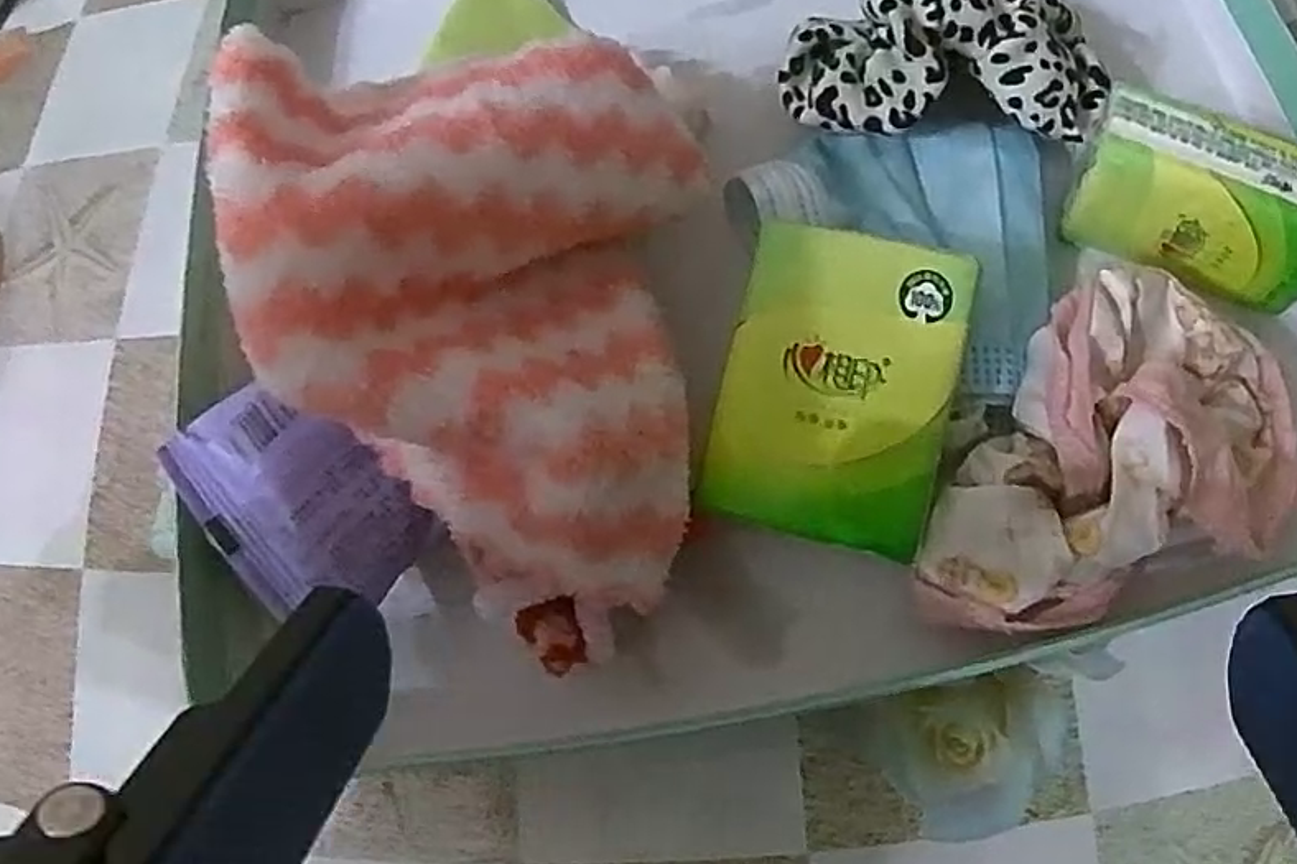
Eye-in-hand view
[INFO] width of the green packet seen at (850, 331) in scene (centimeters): 4.5
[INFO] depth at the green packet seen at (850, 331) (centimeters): 20.4
